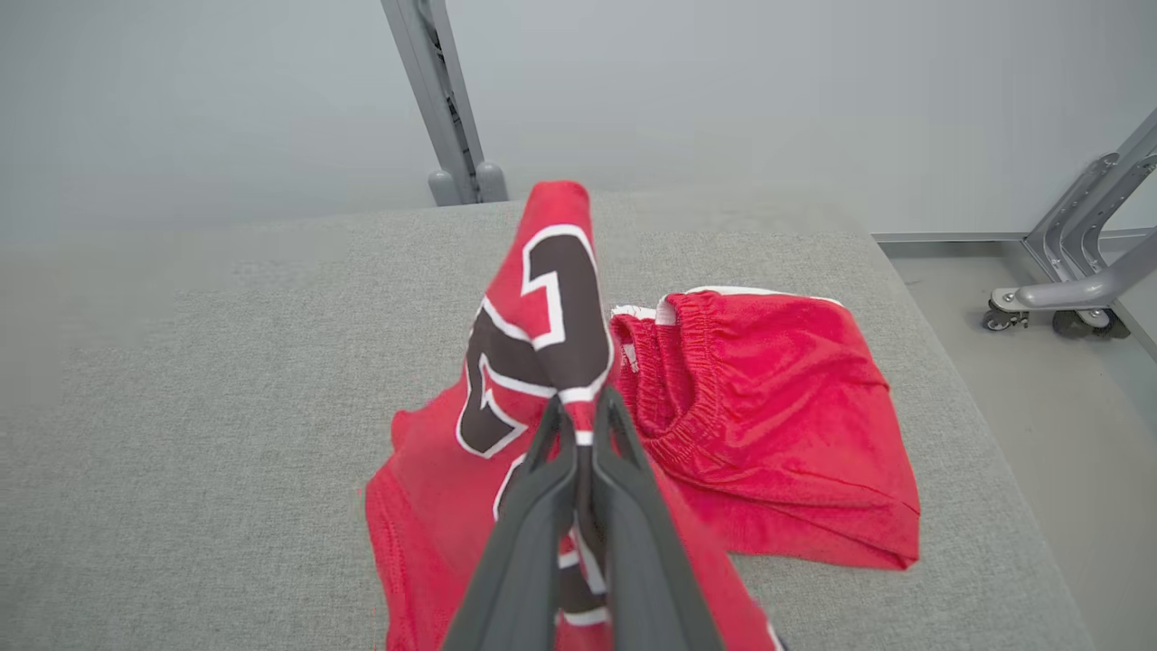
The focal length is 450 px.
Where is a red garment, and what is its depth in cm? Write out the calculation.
Pixel: (753, 385)
Endpoints: (725, 288), (799, 556)
Span in pixels = sqrt((799 - 725)**2 + (556 - 288)**2) = 278 px
True span ~ 14.7 cm
Depth = focal length * true span / span in pixels = 450 * 14.7 / 278 = 23.8 cm
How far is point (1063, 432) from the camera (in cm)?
62.4
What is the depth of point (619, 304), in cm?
31.9
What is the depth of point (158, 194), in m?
0.641
